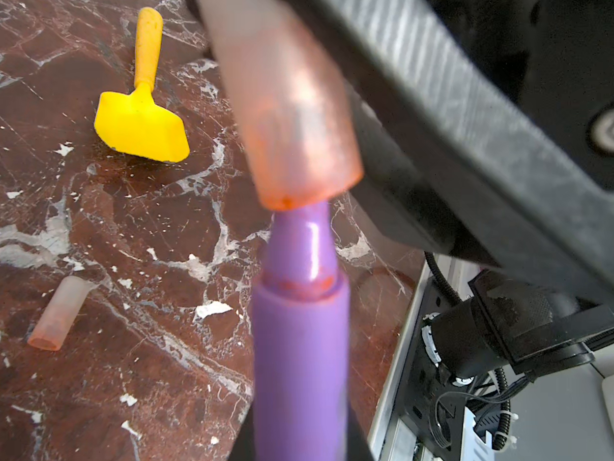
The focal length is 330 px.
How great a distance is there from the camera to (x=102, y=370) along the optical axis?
0.191m

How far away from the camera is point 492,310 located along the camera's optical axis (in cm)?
28.8

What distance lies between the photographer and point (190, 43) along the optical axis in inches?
16.42

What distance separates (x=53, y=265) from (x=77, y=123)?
4.82 inches

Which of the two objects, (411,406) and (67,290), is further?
(411,406)

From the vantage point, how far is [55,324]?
17.8cm

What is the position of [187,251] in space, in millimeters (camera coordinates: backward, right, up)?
(-261, -94, -15)

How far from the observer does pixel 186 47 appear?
40.8cm

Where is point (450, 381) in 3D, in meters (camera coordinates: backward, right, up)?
(-0.337, 0.142, -0.139)

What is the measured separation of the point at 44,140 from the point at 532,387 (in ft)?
1.914

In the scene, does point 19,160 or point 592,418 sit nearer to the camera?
point 19,160

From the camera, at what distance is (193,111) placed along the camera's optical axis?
35.1 centimetres

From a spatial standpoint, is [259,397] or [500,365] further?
[500,365]

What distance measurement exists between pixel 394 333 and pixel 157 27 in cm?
39.3

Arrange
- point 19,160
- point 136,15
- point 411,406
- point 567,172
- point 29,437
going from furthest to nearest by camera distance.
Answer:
1. point 136,15
2. point 411,406
3. point 19,160
4. point 29,437
5. point 567,172

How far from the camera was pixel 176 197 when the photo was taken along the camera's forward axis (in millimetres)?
281

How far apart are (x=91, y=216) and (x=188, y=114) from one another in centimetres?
15.5

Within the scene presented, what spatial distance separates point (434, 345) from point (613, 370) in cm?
45.0

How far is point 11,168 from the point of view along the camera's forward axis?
21.6 centimetres

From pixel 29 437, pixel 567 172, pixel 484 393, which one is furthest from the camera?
pixel 484 393

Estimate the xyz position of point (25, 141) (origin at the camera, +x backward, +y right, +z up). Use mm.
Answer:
(-230, -201, 59)

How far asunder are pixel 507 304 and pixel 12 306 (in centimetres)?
34.1

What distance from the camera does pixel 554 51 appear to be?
0.059 m
